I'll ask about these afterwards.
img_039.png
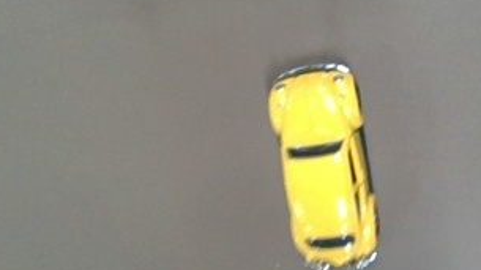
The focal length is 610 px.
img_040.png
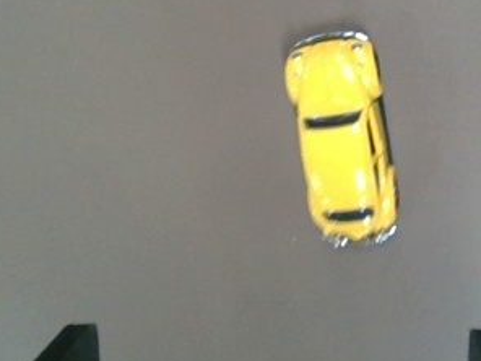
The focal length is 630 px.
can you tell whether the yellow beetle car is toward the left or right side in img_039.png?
right
